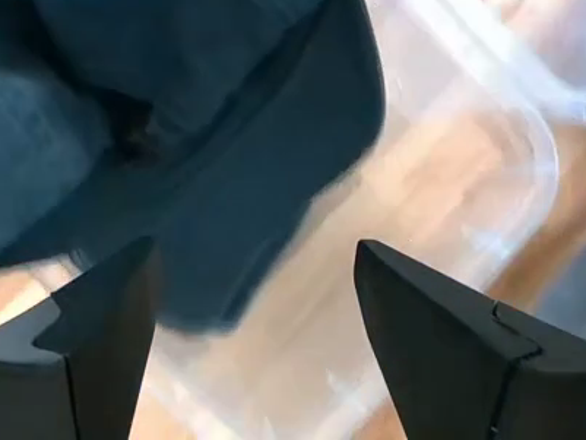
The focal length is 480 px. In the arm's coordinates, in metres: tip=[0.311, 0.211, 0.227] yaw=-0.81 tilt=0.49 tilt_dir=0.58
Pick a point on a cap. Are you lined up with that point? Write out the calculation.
Cap: pixel (132, 88)
Going straight down, the gripper lands at: (219, 254)
Gap right in the picture ≈ -0.041 m
Gap up in the picture ≈ 0.068 m
Picture right, in the arm's axes = (cos(yaw), sin(yaw)) = (cos(-0.81), sin(-0.81)) = (0.689, -0.724)
Picture up, in the arm's axes = (-sin(yaw), cos(yaw)) = (0.724, 0.689)
Move = gap right · picture right + gap up · picture up = -0.041 · (0.689, -0.724) + 0.068 · (0.724, 0.689) = (0.021, 0.077) m
Target = tip + move = (0.311, 0.211) + (0.021, 0.077) = (0.332, 0.288) m
Length of the move = √(0.021² + 0.077²) = 0.080 m
Lined up (within 0.02 m)? 0.080 ≥ 0.02, so no
